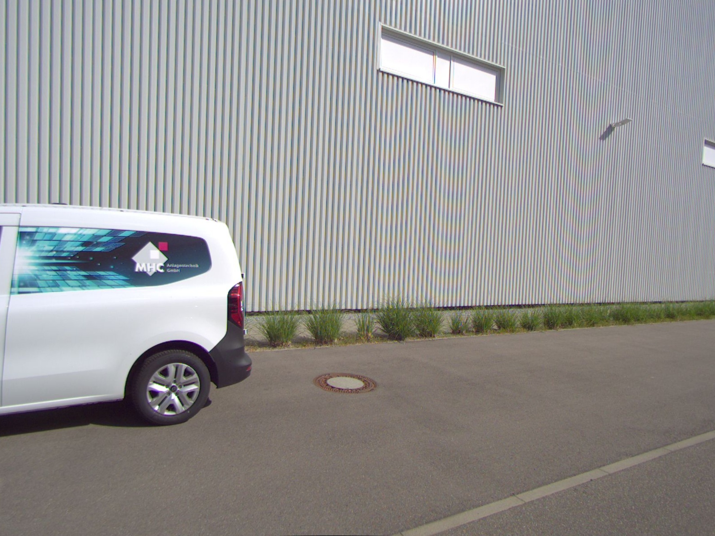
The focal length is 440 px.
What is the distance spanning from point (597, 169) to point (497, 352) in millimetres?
10917

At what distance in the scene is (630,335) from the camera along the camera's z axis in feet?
31.6

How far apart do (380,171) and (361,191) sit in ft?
2.47

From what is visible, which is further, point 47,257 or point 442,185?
point 442,185

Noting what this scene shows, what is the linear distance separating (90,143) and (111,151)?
350 millimetres

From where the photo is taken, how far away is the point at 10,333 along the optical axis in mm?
3088

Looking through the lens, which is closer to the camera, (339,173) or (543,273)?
(339,173)

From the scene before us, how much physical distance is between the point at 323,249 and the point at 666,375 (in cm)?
649

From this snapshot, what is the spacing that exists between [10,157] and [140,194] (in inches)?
77.0

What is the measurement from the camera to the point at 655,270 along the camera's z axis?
1769 centimetres

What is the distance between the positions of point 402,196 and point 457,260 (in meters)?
2.45

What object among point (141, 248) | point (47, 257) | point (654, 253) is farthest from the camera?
point (654, 253)

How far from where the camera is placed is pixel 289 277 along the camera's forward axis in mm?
9474

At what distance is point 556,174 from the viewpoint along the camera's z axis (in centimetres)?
1415

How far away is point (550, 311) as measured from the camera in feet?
33.8

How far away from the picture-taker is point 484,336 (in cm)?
854

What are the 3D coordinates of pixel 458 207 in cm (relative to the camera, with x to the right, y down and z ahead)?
(271, -156, 1200)

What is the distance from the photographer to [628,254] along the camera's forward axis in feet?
54.4

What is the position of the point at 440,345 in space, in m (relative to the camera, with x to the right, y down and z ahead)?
(1.38, 1.24, 7.42)

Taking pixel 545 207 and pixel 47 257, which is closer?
pixel 47 257

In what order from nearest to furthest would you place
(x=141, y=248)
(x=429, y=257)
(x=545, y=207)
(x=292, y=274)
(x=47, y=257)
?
1. (x=47, y=257)
2. (x=141, y=248)
3. (x=292, y=274)
4. (x=429, y=257)
5. (x=545, y=207)

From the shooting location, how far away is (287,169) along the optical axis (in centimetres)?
926

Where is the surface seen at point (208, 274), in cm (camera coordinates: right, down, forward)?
(-136, 6, 395)
